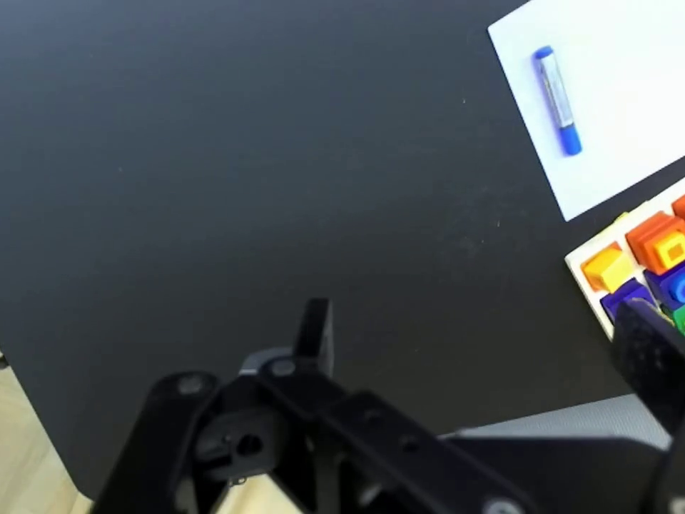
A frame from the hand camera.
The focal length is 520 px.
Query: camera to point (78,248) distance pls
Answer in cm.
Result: 60.3 centimetres
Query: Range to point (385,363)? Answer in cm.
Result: 70.8 centimetres
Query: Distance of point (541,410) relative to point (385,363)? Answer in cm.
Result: 26.6 centimetres
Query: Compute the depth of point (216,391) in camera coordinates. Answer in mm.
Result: 109 millimetres
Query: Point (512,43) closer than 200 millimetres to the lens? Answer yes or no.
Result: No
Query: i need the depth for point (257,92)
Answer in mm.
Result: 552 millimetres
